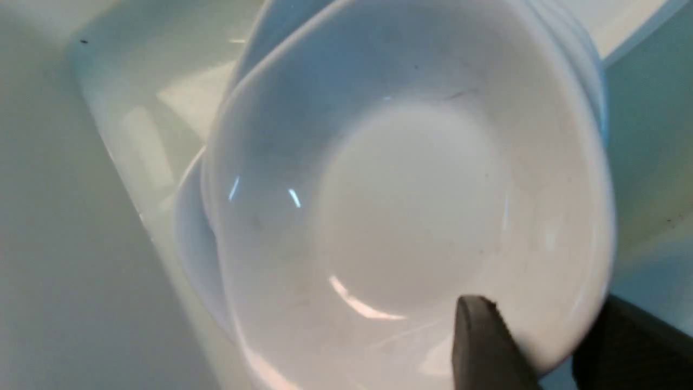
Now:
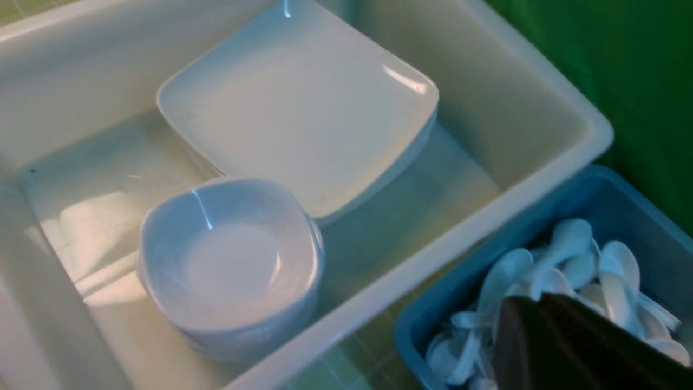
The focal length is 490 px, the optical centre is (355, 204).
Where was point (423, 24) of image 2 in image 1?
out of view
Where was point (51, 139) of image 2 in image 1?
out of view
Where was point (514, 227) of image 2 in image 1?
out of view
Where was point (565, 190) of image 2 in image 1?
out of view
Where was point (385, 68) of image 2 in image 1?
out of view
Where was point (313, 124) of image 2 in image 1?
out of view
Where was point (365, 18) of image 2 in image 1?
out of view
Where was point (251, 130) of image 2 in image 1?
out of view
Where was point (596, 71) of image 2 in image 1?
out of view
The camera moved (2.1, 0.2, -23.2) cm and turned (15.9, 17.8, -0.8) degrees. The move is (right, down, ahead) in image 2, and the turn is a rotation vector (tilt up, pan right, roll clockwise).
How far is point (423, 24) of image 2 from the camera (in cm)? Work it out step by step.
Match in image 1: out of view, so can't triangulate
Estimated depth: about 55.8 cm
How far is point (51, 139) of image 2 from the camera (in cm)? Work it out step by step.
Match in image 1: out of view, so can't triangulate
Estimated depth: about 49.7 cm
